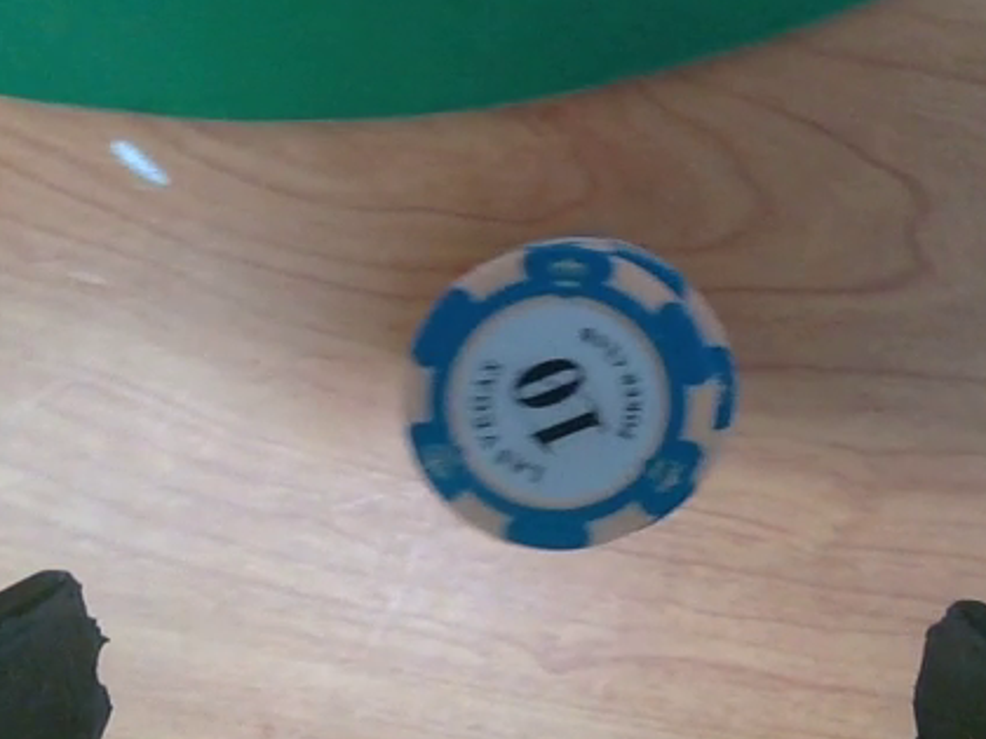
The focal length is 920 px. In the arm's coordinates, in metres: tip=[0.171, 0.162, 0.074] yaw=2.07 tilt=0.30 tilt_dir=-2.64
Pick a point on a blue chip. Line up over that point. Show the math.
Blue chip: at (576, 367)
Going straight down, the gripper lands at: (517, 547)
Offset right in the image ≈ 0.008 m
Offset up in the image ≈ 0.024 m
Image right, in the arm's axes = (cos(yaw), sin(yaw)) = (cos(2.07), sin(2.07)) = (-0.479, 0.878)
Image up, in the arm's axes = (-sin(yaw), cos(yaw)) = (-0.878, -0.479)
Move = offset right × image right + offset up × image up = 0.008 × (-0.479, 0.878) + 0.024 × (-0.878, -0.479) = (-0.025, -0.004) m
Target = tip + move = (0.171, 0.162) + (-0.025, -0.004) = (0.146, 0.158) m
Distance to move = √((-0.025)² + (-0.004)²) = 0.025 m
Lined up to begin with (within 0.02 m)? 0.025 ≥ 0.02, so no
